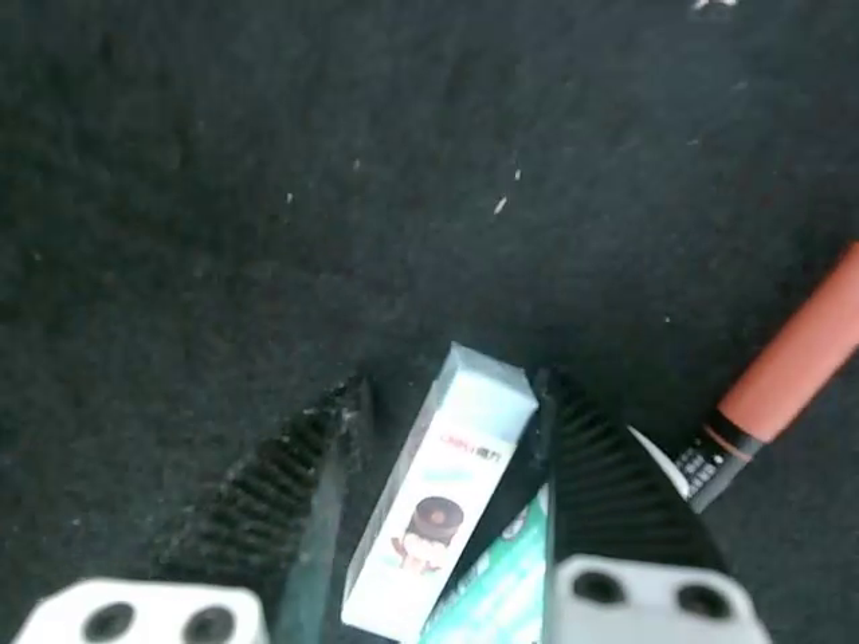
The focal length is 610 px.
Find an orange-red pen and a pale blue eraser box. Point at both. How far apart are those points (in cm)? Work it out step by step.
Orange-red pen: pixel (791, 354), depth ≈ 12.0 cm
Pale blue eraser box: pixel (431, 497), depth ≈ 12.5 cm
Gap in the image plane ≈ 7.6 cm
Depth gap = 12.5 - 12.0 = 0.5 cm
Total distance = √(gap in the image plane² + depth gap²) = √(7.6² + 0.5²) = 7.6 cm
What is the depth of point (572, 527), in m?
0.089
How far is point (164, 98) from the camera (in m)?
0.103
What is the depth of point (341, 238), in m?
0.112
